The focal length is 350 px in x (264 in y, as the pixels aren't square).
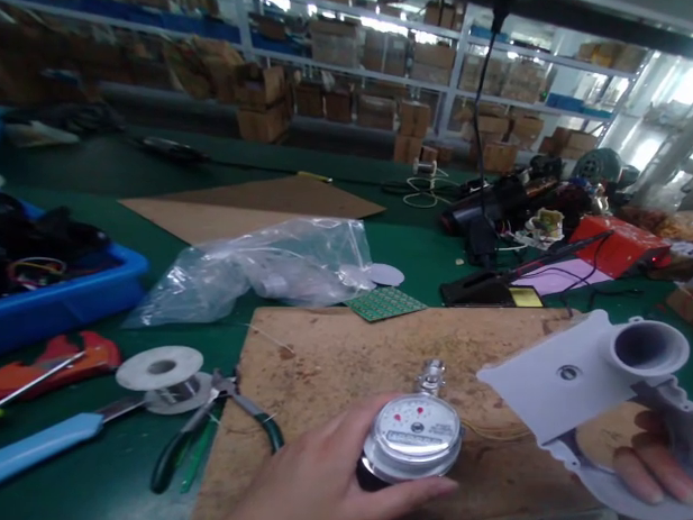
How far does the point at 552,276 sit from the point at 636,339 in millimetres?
485

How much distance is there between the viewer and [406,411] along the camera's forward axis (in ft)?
0.77

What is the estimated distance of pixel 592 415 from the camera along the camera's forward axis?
148 mm

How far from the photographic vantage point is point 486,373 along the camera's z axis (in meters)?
0.18

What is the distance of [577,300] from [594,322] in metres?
0.44

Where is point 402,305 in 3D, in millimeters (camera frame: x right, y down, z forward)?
(76, 82, 472)

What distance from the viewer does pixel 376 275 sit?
576 mm

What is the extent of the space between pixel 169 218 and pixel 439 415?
0.62 m

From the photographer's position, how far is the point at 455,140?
4101mm

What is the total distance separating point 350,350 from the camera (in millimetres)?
398

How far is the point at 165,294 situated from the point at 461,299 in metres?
0.37

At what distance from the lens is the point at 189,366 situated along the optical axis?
34.5cm

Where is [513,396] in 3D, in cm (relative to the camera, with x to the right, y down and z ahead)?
(9.1, 10.1, 16.7)

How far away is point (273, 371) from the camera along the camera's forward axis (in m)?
0.38

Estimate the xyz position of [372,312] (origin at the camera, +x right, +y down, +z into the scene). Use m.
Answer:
(0.034, 0.090, 0.456)

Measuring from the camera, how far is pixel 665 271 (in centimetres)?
58.0

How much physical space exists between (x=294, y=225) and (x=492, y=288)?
0.929 ft

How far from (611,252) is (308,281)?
1.852 feet
